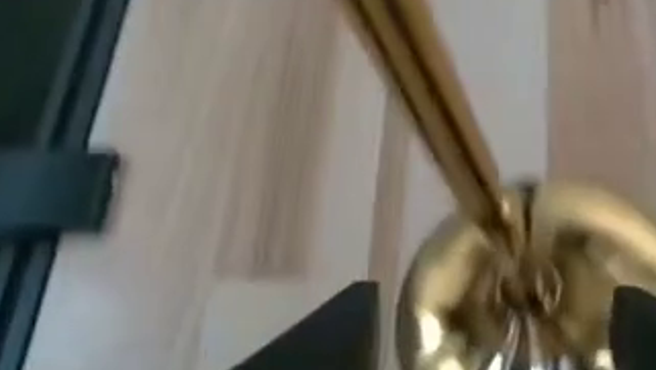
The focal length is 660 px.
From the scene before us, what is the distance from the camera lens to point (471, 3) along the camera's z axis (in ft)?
0.60

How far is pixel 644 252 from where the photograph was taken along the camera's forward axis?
12.2cm

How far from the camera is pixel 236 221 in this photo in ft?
0.61

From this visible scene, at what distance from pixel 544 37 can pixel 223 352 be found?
115 millimetres

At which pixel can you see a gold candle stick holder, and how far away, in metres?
(542, 324), 0.119 metres

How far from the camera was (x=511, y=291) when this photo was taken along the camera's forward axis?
12.4cm

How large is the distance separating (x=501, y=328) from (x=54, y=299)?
0.13m

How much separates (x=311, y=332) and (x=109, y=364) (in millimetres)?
116

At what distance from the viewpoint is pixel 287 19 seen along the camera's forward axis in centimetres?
20.8

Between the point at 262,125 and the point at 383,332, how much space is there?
7.2 centimetres

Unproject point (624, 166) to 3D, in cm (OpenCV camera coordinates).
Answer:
(6.9, -0.4, 14.6)

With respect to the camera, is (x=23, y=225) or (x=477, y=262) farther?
(x=23, y=225)

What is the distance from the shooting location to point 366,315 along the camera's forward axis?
0.303 feet

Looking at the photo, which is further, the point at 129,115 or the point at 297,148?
the point at 129,115

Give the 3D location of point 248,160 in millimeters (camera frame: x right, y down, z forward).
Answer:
(-21, -7, 192)

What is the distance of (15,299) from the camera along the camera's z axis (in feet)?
0.68

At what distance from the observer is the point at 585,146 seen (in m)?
0.15

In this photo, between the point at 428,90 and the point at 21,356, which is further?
the point at 21,356
